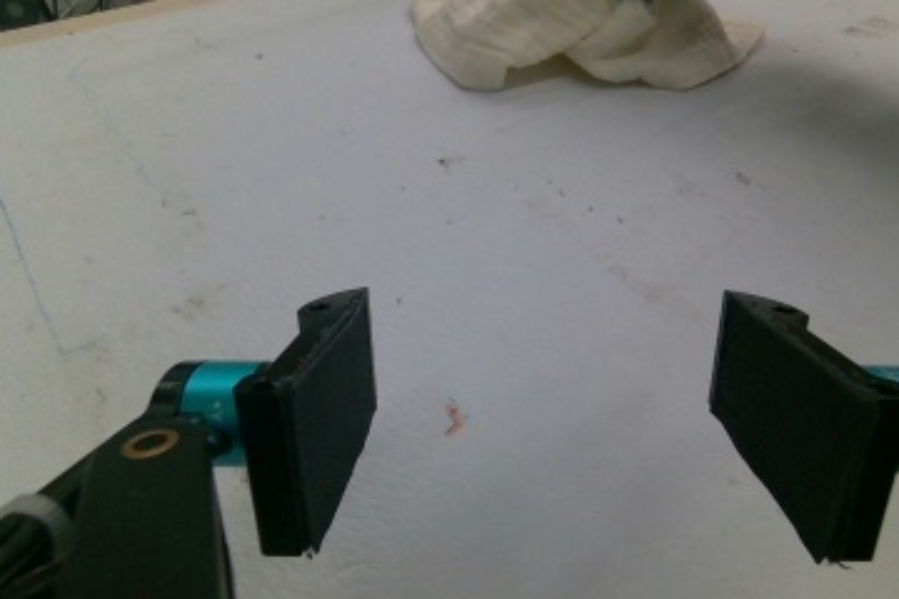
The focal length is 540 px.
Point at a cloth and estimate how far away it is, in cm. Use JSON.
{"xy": [663, 43], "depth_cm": 31.7}
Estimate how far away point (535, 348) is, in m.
0.20
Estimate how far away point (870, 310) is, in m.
0.21
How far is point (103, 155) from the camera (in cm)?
25.9
